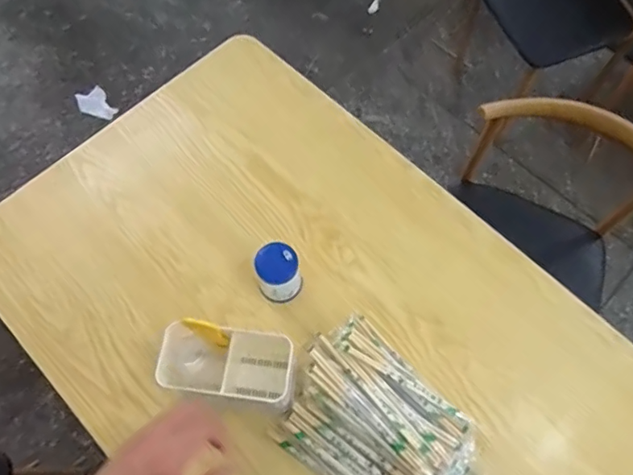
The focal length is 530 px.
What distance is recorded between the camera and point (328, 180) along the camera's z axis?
32.24 inches

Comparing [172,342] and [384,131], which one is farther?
[384,131]

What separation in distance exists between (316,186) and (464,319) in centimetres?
29.4

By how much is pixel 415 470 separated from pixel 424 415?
6.6 centimetres

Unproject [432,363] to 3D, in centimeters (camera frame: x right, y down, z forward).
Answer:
(15.5, 16.9, 70.7)

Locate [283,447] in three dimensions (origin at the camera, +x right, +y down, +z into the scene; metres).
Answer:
(-0.041, 0.263, 0.665)

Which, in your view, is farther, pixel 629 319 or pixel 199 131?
pixel 629 319

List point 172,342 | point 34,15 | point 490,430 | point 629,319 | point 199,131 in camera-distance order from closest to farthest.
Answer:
point 172,342 → point 490,430 → point 199,131 → point 629,319 → point 34,15

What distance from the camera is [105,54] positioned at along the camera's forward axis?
5.732 feet

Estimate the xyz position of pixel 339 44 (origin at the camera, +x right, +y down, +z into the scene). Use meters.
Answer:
(0.077, -0.646, 1.781)

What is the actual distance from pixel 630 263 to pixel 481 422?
41.95 inches

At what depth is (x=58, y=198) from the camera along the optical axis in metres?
0.797

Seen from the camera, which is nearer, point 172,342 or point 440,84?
point 172,342

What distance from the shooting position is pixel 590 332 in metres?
0.708

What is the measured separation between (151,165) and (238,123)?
153 millimetres

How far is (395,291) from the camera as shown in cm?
74.2

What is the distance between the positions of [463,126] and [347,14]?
55.5cm

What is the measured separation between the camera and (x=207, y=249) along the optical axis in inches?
30.18

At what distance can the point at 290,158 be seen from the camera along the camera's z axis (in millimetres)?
835

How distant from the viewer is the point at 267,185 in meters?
0.818

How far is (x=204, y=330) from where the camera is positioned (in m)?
0.605

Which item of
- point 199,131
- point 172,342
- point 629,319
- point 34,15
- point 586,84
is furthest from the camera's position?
point 34,15

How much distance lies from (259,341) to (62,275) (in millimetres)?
307
